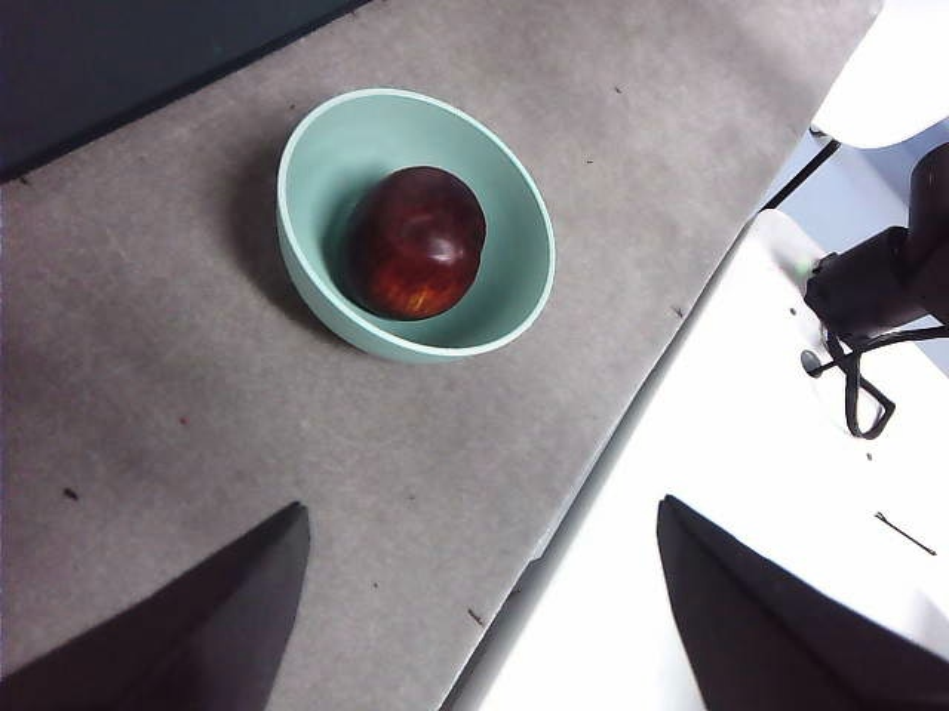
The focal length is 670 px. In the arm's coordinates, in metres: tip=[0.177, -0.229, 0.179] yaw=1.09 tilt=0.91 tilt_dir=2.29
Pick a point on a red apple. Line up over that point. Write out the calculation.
Red apple: pixel (417, 228)
Spot straight below the gripper: (312, 611)
Gap right in the image ≈ 0.012 m
Gap up in the image ≈ 0.135 m
Image right, in the arm's axes = (cos(yaw), sin(yaw)) = (cos(1.09), sin(1.09)) = (0.462, 0.887)
Image up, in the arm's axes = (-sin(yaw), cos(yaw)) = (-0.887, 0.462)
Move = gap right × image right + gap up × image up = 0.012 × (0.462, 0.887) + 0.135 × (-0.887, 0.462) = (-0.114, 0.073) m
Goal = tip + move = (0.177, -0.229) + (-0.114, 0.073) = (0.063, -0.156) m
Length of the move = √((-0.114)² + 0.073²) = 0.135 m
Lined up before the move (within 0.02 m)? 0.135 ≥ 0.02, so no
